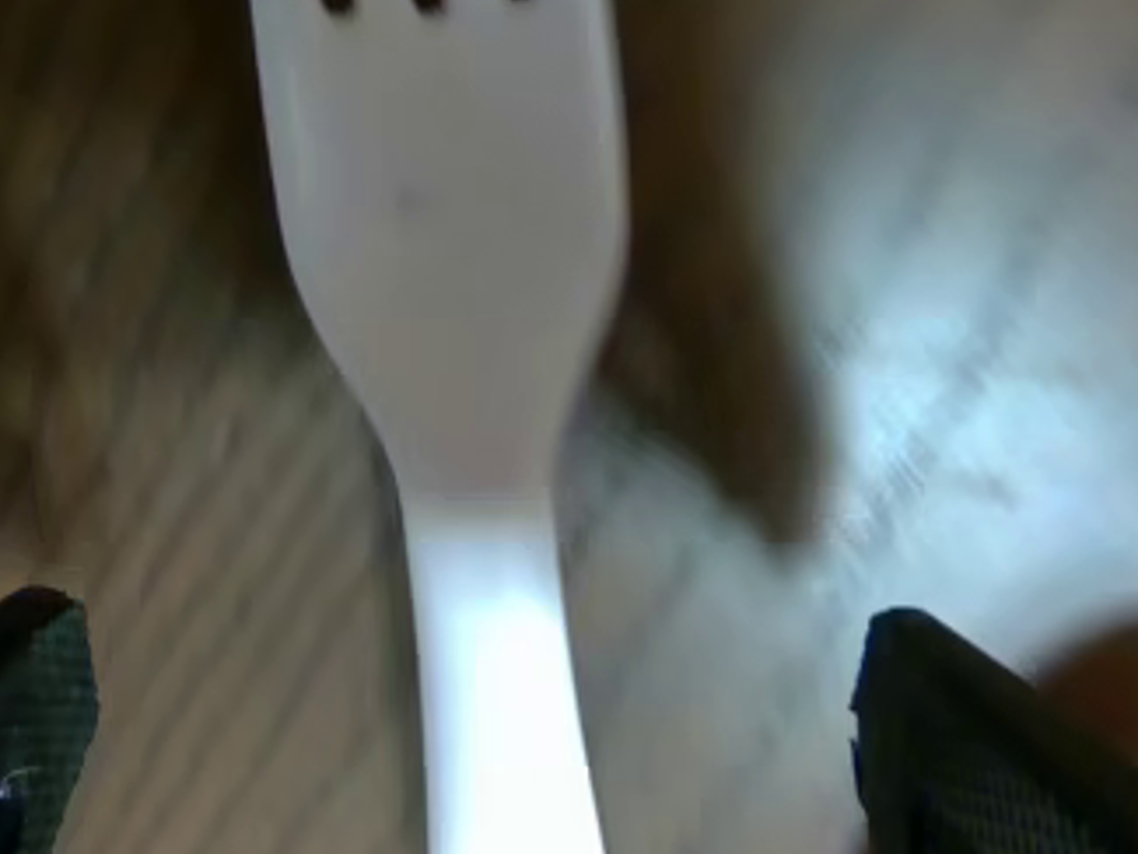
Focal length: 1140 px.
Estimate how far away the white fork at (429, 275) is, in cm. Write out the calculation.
Actual span ~ 2.5 cm
Opposite edges: (302, 291), (622, 253)
Apparent span = sqrt((622 - 302)**2 + (291 - 253)**2) = 322 px
Distance from the camera = focal length * actual span / apparent span = 1140 * 2.5 / 322 = 8.9 cm
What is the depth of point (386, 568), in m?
0.106
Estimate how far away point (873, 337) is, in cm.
9.5
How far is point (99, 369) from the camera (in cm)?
9.6
